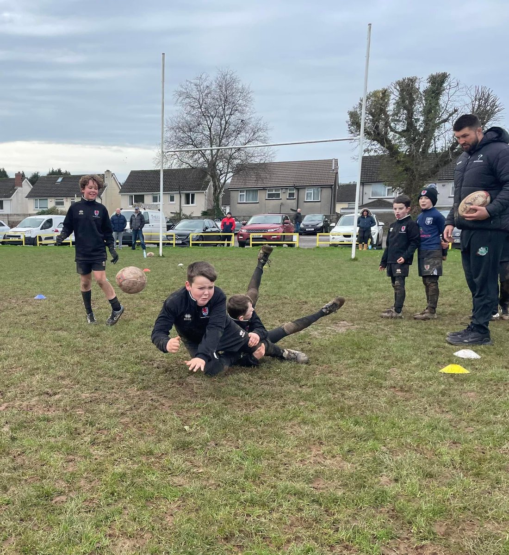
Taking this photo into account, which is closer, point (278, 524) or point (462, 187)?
point (278, 524)

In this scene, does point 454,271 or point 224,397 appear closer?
point 224,397

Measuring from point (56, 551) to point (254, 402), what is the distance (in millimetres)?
1917

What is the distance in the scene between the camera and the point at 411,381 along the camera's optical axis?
4109 mm

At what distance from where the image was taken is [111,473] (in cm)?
263

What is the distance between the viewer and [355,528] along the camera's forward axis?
84.7 inches

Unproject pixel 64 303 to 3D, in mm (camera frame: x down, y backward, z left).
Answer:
(469, -7914, 3407)

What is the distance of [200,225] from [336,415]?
21909mm

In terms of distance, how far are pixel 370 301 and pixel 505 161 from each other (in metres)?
3.76

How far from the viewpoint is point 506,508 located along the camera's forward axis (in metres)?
2.28

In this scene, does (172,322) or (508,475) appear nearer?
(508,475)

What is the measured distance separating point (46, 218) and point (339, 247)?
1690cm

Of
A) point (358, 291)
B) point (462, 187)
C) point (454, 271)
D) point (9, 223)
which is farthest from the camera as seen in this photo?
point (9, 223)

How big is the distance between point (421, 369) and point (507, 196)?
2255 mm

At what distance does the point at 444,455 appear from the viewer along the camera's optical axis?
9.21ft

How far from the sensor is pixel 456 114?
109ft

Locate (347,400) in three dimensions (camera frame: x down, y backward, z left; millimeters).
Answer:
(1032, -3707, -779)

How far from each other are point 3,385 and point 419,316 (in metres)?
5.54

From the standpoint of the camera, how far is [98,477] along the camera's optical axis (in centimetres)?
260

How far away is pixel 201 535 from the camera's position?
212 centimetres

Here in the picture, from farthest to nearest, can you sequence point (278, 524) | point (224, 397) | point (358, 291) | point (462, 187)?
point (358, 291)
point (462, 187)
point (224, 397)
point (278, 524)

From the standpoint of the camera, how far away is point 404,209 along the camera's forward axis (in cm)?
685

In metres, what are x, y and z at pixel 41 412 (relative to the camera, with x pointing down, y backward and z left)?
(1.07, -3.49, 1.68)
